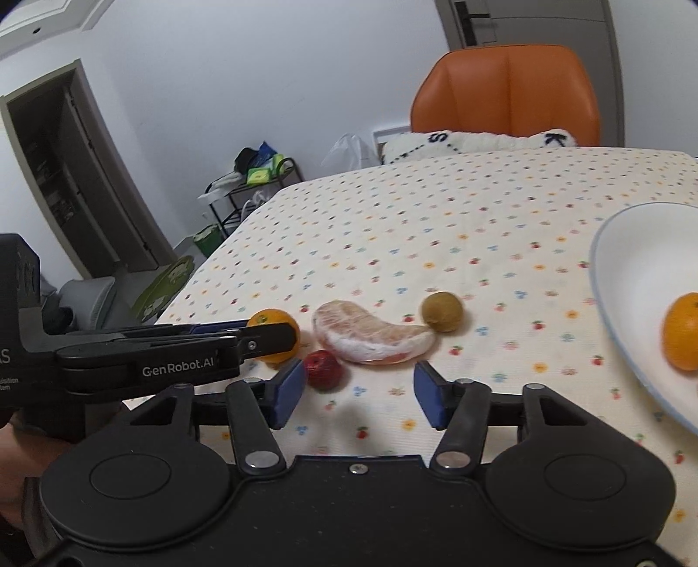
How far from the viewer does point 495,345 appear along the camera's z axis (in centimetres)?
18.2

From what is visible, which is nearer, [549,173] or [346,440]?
[346,440]

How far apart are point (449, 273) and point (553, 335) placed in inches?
3.81

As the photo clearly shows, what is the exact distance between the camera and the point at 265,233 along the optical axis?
1.343 ft

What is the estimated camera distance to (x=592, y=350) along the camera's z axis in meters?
0.15

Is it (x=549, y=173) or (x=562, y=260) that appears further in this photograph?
(x=549, y=173)

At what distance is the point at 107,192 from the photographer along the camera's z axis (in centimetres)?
204.7

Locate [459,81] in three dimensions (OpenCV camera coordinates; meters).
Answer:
(0.244, -0.505, 0.653)

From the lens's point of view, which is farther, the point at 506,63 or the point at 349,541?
the point at 506,63

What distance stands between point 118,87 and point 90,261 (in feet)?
6.15

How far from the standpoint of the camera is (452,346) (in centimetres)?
19.1

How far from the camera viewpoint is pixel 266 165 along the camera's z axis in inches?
68.68

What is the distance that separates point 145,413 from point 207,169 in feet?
7.76

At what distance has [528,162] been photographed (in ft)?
1.18

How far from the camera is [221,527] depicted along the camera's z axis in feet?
0.12

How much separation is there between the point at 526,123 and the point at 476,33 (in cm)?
94.7

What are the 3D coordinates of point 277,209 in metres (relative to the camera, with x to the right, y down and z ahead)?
(-0.123, -0.118, 0.469)

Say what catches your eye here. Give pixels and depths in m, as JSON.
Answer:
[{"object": "small brown-green fruit", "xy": [442, 311], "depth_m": 0.192}, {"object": "pomelo segment", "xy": [371, 334], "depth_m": 0.197}, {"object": "small red fruit", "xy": [324, 370], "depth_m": 0.188}]
